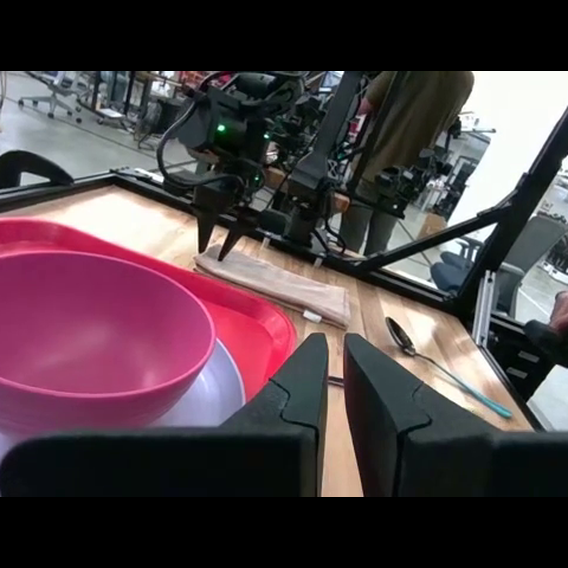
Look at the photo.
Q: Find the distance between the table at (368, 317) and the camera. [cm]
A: 62.2
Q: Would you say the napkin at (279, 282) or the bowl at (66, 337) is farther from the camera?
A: napkin
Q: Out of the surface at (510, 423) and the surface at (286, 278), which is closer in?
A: surface at (510, 423)
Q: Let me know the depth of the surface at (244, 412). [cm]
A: 6.5
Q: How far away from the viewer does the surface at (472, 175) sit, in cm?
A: 417.9
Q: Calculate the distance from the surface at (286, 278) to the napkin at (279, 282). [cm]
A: 2.9
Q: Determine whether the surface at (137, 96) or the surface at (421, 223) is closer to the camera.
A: surface at (421, 223)
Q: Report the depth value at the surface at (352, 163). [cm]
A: 177.5
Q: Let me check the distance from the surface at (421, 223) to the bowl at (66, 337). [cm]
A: 443.0
